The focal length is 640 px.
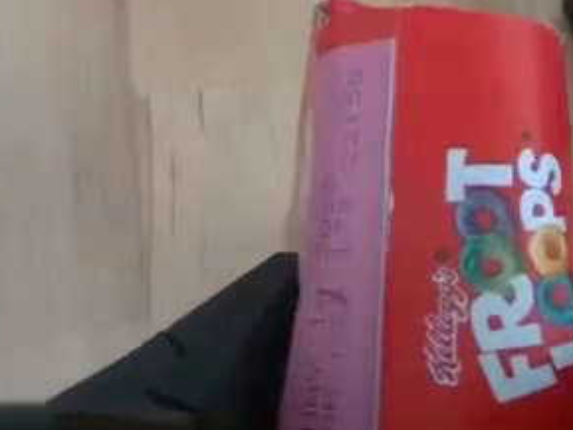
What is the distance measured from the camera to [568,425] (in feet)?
0.23

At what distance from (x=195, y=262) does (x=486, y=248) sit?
0.14 m

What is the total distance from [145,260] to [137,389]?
137mm

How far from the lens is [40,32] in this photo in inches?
8.51

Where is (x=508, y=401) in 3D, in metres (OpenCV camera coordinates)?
(0.024, 0.020, 0.068)

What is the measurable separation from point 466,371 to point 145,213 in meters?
0.15

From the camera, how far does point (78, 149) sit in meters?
0.21

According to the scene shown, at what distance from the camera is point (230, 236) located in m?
0.20

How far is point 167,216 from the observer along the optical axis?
0.20m

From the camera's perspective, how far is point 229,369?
7.0 centimetres

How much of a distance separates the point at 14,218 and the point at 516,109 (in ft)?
0.54

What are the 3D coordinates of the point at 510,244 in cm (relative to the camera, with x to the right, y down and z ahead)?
(2.6, 0.3, 7.2)

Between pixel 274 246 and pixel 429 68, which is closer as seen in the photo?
pixel 429 68

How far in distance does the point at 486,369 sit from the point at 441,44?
3.9cm

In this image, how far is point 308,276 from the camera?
0.08m

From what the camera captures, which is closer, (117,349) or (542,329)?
(542,329)

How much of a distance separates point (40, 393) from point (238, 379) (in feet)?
0.45

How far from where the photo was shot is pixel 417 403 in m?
0.07

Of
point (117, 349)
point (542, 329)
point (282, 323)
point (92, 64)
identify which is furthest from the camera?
point (92, 64)

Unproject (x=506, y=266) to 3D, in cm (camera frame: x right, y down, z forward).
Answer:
(2.5, 0.6, 7.1)

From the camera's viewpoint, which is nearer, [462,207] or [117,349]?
[462,207]

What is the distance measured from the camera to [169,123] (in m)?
0.21

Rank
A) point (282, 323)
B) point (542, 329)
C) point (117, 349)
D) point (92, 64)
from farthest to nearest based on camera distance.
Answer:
point (92, 64)
point (117, 349)
point (282, 323)
point (542, 329)
